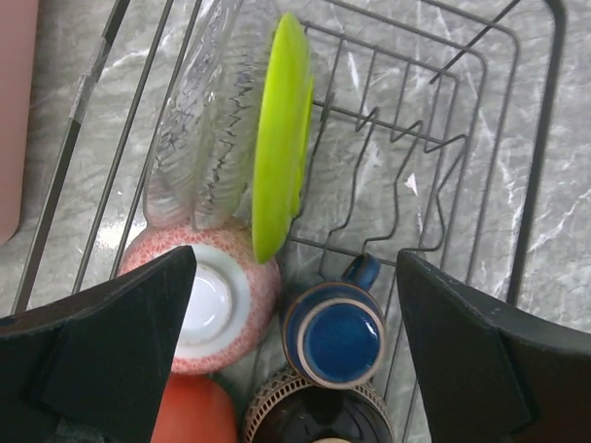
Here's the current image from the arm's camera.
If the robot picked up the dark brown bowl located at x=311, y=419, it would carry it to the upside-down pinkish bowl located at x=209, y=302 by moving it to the left in the frame.
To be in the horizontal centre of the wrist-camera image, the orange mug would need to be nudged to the right.
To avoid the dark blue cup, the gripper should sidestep left.
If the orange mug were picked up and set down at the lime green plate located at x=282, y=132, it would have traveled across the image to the right.
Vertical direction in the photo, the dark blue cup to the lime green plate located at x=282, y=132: up.
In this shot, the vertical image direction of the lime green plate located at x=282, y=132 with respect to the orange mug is up.
